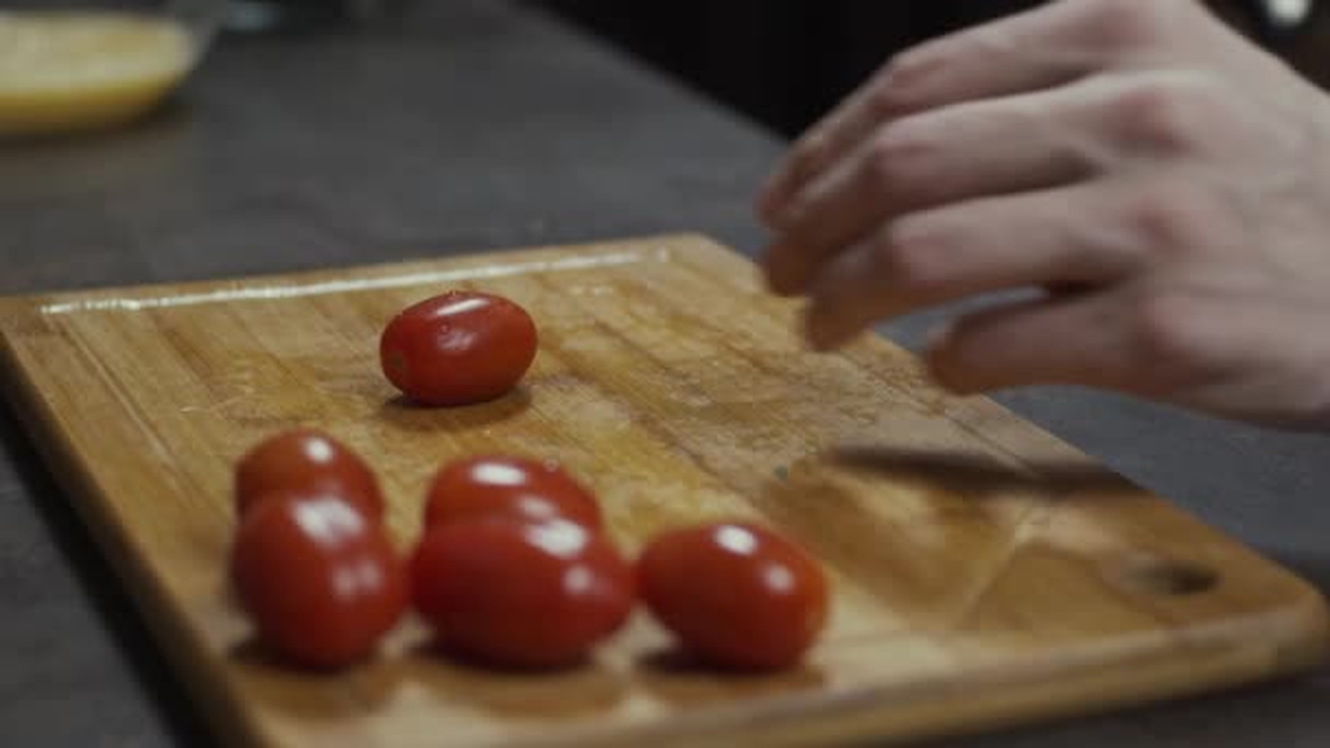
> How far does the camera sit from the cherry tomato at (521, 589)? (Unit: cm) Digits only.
53.5
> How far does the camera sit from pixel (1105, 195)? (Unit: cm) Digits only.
59.1
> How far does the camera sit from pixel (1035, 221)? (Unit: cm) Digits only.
58.9
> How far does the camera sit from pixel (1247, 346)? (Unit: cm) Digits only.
58.6
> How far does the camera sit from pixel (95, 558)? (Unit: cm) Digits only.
62.0
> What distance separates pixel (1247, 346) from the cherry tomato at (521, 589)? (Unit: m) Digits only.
0.146
